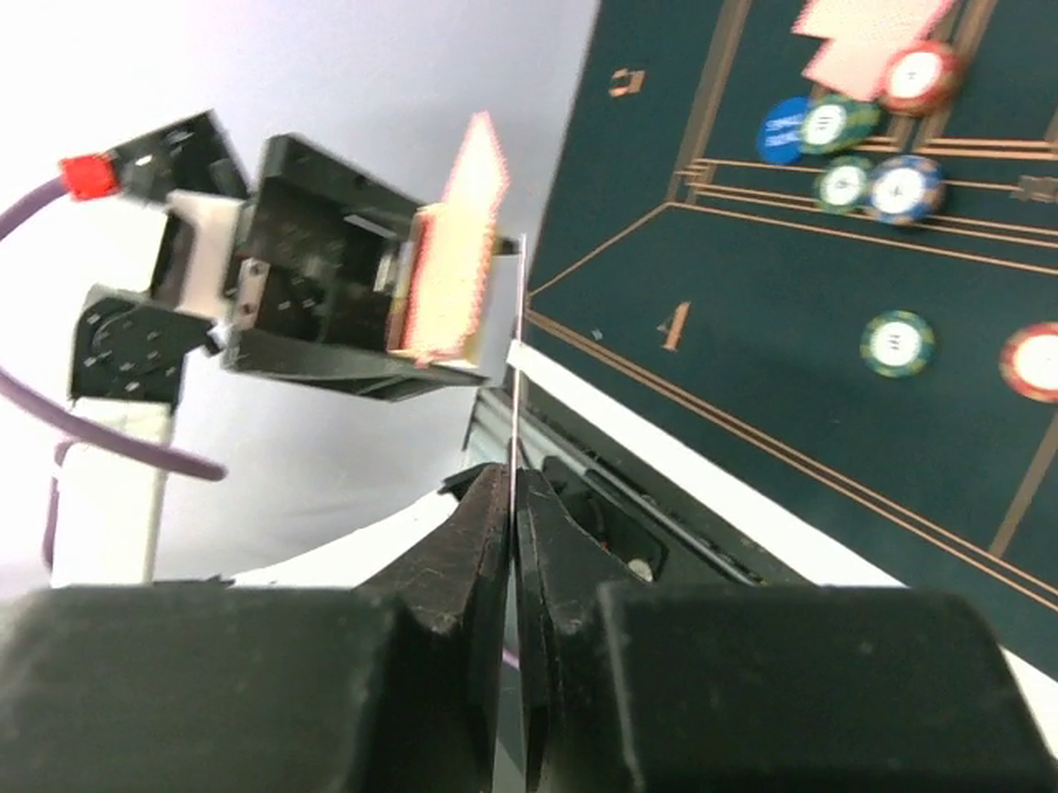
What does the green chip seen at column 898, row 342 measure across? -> roughly 4.1cm
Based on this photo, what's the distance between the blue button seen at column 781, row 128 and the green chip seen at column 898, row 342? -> roughly 19.3cm
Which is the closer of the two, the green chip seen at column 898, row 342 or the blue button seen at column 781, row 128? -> the green chip
